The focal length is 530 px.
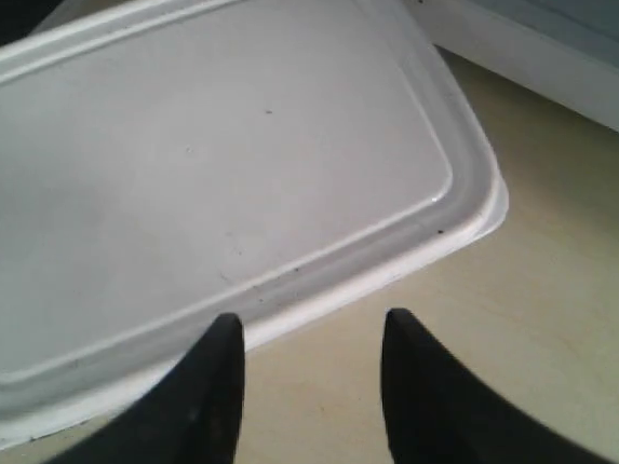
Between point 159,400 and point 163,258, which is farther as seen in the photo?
point 163,258

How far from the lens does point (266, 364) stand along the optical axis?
217 mm

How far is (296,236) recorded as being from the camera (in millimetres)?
175

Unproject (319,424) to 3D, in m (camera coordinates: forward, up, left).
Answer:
(0.209, -0.074, -0.004)

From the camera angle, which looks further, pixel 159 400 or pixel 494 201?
pixel 494 201

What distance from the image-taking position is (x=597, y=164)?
0.811ft

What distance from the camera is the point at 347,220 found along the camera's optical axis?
0.578ft

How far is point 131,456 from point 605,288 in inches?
8.56

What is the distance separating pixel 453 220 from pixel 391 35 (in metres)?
0.08

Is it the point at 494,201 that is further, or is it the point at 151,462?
the point at 494,201

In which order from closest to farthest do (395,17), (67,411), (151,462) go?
1. (151,462)
2. (67,411)
3. (395,17)

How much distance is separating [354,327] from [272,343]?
1.35 inches

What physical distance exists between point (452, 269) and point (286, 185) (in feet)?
0.30

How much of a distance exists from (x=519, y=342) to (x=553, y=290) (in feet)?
0.09

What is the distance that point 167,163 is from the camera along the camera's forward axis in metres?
0.19

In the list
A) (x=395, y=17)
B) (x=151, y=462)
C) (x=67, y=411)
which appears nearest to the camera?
(x=151, y=462)

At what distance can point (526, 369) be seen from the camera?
0.22 metres

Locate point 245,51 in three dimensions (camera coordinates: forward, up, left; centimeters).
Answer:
(20.2, 6.9, 2.4)

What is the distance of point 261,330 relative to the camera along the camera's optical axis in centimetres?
16.6

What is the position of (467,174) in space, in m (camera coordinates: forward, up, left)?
(0.179, 0.020, -0.053)

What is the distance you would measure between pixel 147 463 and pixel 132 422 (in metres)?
0.01

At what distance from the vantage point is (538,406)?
0.21m

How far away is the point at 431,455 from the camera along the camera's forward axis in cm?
8.5
